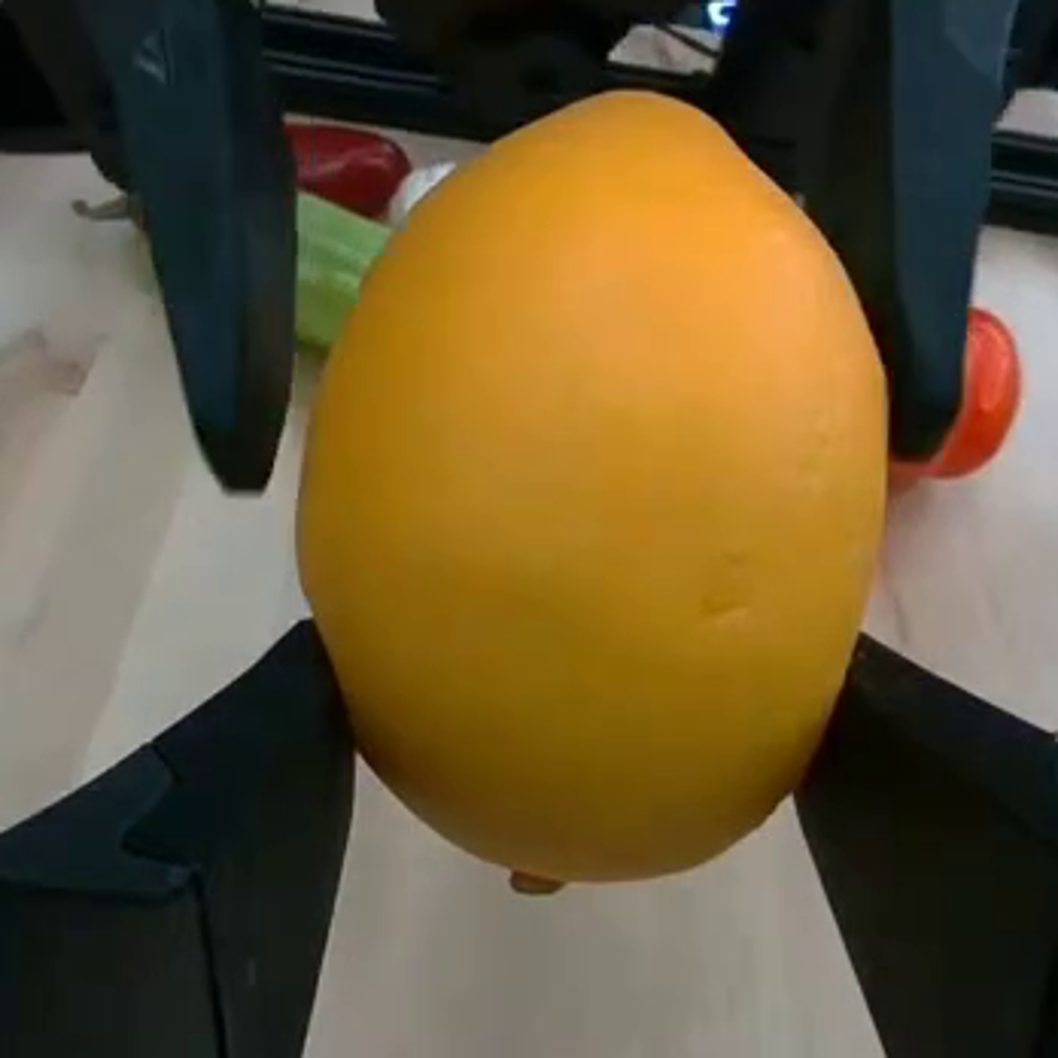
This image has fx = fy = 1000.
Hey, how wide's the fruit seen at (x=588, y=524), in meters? 0.051
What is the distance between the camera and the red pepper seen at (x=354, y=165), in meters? 0.408
